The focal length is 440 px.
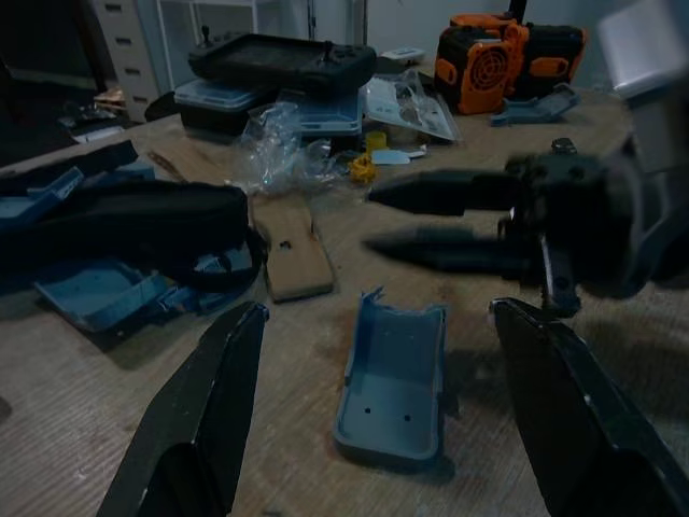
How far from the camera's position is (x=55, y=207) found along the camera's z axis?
0.31 metres

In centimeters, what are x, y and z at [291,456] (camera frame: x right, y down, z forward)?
(-2.6, 9.6, 20.3)

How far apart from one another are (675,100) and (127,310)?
274 mm

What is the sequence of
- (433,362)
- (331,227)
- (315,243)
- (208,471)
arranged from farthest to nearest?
(331,227) → (315,243) → (433,362) → (208,471)

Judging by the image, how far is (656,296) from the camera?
284 millimetres

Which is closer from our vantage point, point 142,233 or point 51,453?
point 51,453

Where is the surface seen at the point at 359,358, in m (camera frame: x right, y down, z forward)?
(0.007, 0.058, 0.239)

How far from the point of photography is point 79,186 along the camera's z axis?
13.39 inches

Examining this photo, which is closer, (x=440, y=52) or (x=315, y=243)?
(x=315, y=243)

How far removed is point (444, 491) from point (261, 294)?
16.4 cm

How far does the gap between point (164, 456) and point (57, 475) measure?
18.6 cm

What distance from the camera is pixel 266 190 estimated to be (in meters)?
0.37

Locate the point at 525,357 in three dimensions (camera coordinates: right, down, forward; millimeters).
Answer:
(38, 22, 92)

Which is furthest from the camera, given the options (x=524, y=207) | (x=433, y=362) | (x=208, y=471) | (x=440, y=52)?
(x=440, y=52)

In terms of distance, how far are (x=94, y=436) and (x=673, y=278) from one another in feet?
0.93

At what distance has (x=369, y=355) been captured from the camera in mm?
241

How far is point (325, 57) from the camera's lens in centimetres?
43.1

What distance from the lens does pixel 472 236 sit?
20.8 cm

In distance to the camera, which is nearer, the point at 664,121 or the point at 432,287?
the point at 664,121

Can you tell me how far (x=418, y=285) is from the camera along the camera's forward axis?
0.30 meters

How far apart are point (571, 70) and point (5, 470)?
697 mm

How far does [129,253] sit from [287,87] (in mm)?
245

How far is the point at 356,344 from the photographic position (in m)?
0.24
